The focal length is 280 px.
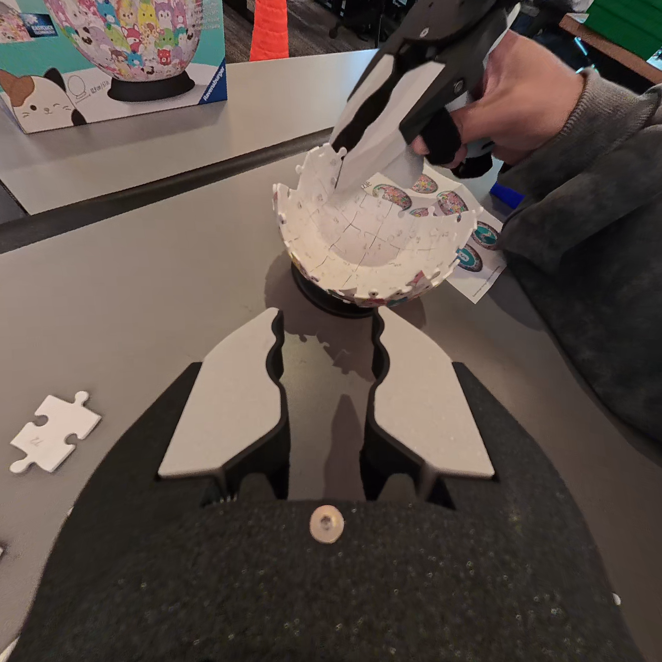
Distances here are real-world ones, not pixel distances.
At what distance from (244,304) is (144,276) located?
0.228ft

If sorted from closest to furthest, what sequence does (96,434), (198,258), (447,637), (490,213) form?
(447,637) → (96,434) → (198,258) → (490,213)

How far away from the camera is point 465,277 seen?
10.77 inches

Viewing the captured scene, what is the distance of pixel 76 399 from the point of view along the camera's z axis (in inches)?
5.76

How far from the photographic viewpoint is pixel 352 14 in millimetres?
2478

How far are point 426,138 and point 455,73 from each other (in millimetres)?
37

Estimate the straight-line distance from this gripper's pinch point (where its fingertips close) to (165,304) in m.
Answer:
0.118

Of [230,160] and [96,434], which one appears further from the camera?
[230,160]

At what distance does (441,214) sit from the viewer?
0.312m

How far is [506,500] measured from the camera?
56 millimetres

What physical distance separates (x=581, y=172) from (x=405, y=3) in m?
4.108

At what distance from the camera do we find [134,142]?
0.250 meters

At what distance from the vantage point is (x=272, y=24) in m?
1.329

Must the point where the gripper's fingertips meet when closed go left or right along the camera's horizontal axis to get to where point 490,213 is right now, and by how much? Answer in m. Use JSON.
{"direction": "right", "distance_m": 0.199}

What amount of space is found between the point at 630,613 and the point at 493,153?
334 mm

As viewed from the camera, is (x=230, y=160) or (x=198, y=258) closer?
(x=198, y=258)

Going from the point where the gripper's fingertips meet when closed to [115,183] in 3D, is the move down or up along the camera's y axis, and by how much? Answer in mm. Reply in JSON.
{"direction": "up", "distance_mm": 109}

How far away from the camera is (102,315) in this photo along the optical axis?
173 millimetres

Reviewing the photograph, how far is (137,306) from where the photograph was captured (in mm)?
181

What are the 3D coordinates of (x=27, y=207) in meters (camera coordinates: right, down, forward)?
(-0.213, -0.086, 0.194)

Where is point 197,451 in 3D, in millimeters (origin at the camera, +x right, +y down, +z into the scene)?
(-31, 28, 65)

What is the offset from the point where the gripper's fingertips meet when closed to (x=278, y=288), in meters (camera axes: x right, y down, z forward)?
(-0.039, -0.023, 0.072)

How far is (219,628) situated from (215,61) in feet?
1.347

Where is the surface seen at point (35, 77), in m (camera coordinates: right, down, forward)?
(-0.219, -0.188, 0.206)

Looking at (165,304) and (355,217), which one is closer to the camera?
(165,304)

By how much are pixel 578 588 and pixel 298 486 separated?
0.438ft

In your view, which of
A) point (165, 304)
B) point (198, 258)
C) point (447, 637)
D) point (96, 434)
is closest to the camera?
point (447, 637)
